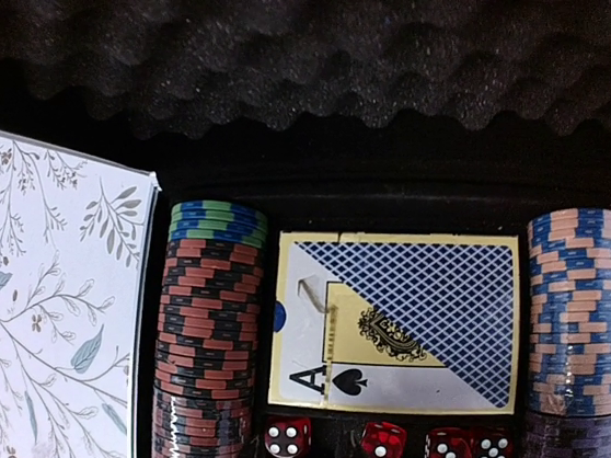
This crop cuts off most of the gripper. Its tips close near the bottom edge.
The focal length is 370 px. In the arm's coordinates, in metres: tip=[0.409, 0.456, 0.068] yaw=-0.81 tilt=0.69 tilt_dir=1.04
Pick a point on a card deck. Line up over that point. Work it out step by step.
Card deck: at (398, 318)
Where the gripper would land: (323, 423)
Gap right in the image ≈ 0.029 m
Gap up in the image ≈ 0.037 m
Image right, in the arm's axes = (cos(yaw), sin(yaw)) = (cos(-0.81), sin(-0.81)) = (0.689, -0.724)
Image up, in the arm's axes = (-sin(yaw), cos(yaw)) = (0.724, 0.689)
Move = gap right * image right + gap up * image up = 0.029 * (0.689, -0.724) + 0.037 * (0.724, 0.689) = (0.047, 0.004) m
Target = tip + move = (0.409, 0.456) + (0.047, 0.004) = (0.456, 0.460) m
Distance to move = sqrt(0.047^2 + 0.004^2) = 0.047 m
Lined up before the move (within 0.02 m)? 0.047 >= 0.02, so no
